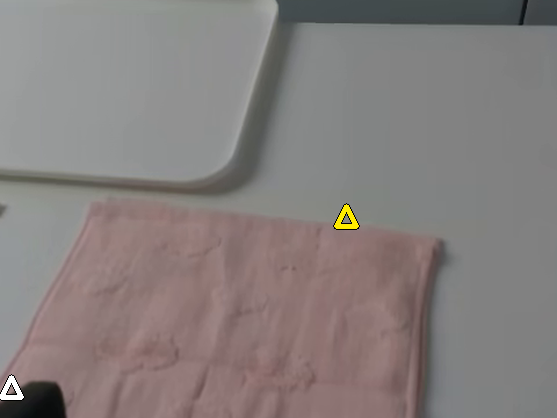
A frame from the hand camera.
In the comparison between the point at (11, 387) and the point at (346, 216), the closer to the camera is the point at (11, 387).
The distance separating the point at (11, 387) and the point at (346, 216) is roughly 9.1 in.
